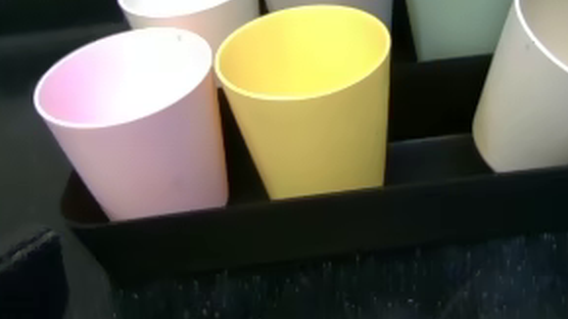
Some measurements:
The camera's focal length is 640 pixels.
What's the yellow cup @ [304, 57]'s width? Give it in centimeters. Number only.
6

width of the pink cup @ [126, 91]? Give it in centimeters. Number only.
6

